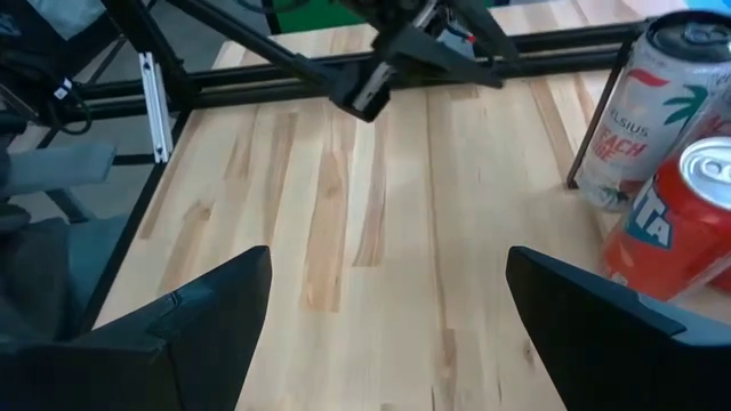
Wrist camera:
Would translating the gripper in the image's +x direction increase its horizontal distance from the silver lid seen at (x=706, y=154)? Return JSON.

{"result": false}

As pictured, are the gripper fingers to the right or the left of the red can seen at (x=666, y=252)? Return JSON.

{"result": "left"}

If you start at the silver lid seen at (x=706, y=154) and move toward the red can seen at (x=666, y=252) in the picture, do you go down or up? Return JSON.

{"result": "down"}

